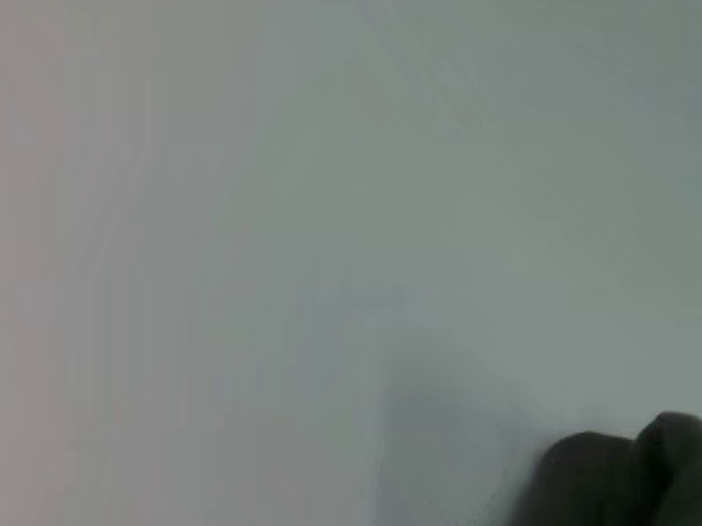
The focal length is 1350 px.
Query: i need the depth for the spot at (274, 402)
Answer in a sentence.
Result: Relative to the camera, the spot at (274, 402) sits at a depth of 0.253 meters.
Query: Tell me the distance from the viewpoint to the spot at (447, 227). Answer in a sentence.
Result: The camera sees the spot at (447, 227) at a depth of 0.323 meters.
Query: Does the spot at (694, 167) sit beyond the 0.89 meters mark from the camera? (yes/no)
Result: no
Query: Depth check: which is nearer the camera, the spot at (263, 438) or the spot at (252, 187)? Answer in a sentence.
Result: Checking the spot at (263, 438) against the spot at (252, 187), the one with less depth is the spot at (263, 438).
Query: Checking: how far is the spot at (547, 407) from my camera right now? Answer in a sentence.
Result: The z-distance from the camera to the spot at (547, 407) is 0.306 meters.
